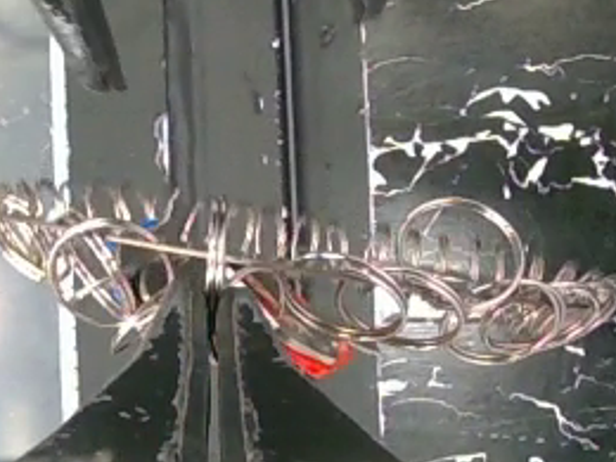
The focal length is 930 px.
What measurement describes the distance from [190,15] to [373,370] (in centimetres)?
20.3

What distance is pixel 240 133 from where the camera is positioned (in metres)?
0.472

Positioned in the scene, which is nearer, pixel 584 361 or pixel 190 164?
pixel 584 361

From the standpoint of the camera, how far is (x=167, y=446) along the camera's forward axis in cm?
8.4

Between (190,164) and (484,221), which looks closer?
(484,221)

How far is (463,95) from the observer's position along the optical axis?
0.446 m

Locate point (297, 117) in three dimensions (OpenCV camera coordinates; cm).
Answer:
(-0.6, -5.8, 47.0)

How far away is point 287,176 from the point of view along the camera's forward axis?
47.0 centimetres

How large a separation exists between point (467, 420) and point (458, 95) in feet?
0.503

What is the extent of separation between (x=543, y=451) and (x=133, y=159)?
246 mm

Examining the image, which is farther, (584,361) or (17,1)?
(17,1)

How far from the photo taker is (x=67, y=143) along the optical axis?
0.495 meters

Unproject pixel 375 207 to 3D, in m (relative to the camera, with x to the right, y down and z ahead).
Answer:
(0.032, -0.012, 0.458)

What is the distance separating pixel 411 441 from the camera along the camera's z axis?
84 millimetres

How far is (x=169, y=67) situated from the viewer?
0.479m

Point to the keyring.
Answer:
(406,280)

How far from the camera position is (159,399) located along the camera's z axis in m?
0.095

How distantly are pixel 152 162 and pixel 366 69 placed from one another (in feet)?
0.395
